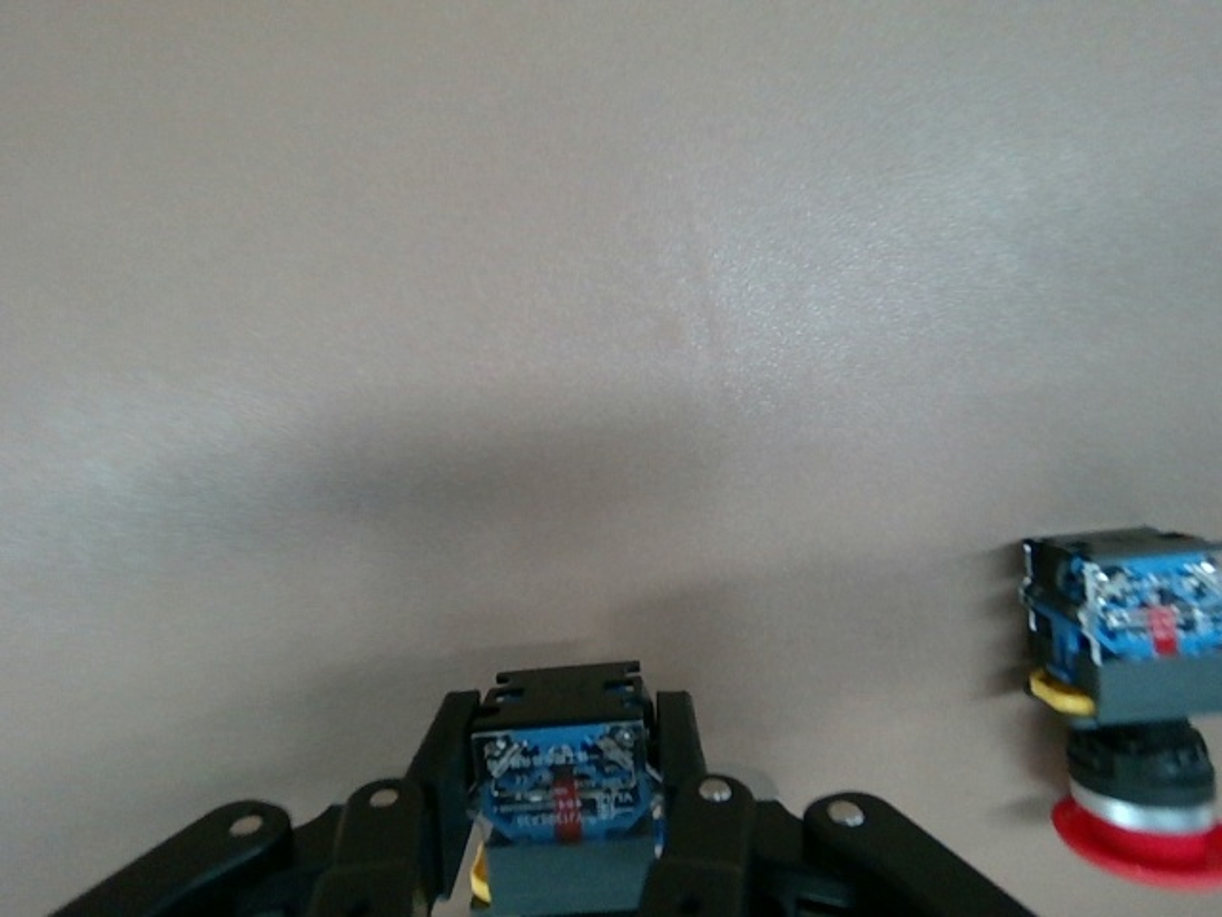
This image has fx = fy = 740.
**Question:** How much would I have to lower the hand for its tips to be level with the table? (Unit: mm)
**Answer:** 36

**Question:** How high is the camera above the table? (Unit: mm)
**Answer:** 192

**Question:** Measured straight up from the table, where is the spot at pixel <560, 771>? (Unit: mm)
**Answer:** 62

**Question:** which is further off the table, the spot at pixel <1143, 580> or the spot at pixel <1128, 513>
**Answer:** spot at pixel <1143, 580>

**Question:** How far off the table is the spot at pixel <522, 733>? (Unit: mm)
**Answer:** 62

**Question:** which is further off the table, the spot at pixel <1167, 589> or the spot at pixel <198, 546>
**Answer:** spot at pixel <1167, 589>

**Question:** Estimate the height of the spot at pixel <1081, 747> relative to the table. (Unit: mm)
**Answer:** 19

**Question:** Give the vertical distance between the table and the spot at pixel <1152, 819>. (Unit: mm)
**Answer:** 30

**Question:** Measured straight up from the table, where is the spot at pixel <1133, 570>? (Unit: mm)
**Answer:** 26

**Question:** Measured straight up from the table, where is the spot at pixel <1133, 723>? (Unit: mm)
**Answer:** 24

